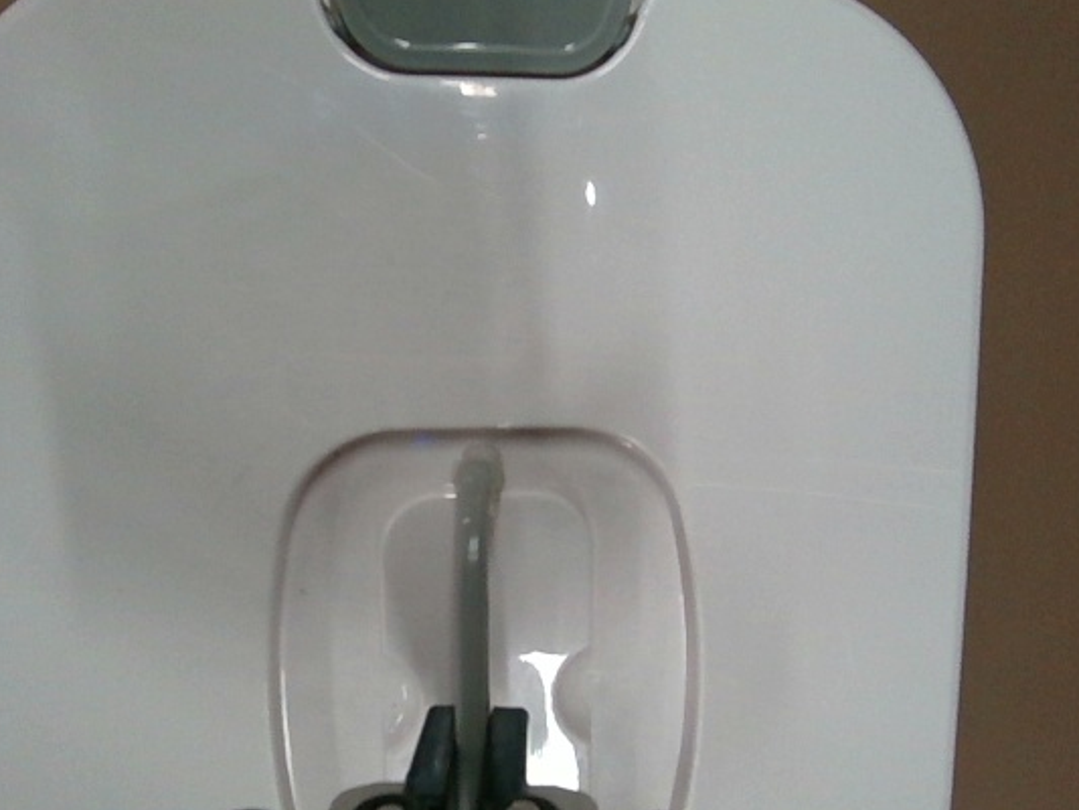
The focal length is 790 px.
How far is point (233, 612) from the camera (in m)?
0.181
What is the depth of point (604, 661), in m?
0.189
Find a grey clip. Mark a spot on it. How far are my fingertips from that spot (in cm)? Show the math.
Where the fingertips would meet: pixel (475, 781), depth ≈ 16.4 cm
Grey clip: pixel (478, 31), depth ≈ 16.4 cm
Ahead = object depth − fingertip depth = 16.4 − 16.4 = 0.0 cm
Right of the fingertips ≈ 0.1 cm
Down from the fingertips ≈ -15.8 cm
Total distance = √(ahead² + right² + down²) = √(0.0² + 0.1² + (-15.8)²) = 15.8 cm
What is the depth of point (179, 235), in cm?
16.7
